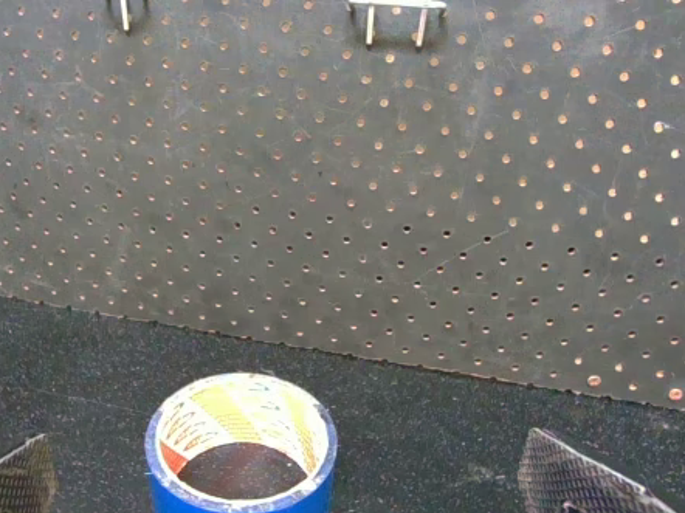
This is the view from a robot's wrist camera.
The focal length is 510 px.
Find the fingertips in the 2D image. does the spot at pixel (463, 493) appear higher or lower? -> lower
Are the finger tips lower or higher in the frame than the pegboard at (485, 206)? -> lower
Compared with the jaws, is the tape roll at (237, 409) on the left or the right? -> left
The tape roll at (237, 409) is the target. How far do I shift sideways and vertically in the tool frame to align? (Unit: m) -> left 0.03 and down 0.12
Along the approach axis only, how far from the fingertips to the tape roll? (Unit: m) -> 0.14
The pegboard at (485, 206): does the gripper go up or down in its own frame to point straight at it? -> down
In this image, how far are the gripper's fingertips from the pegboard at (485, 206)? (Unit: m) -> 0.26
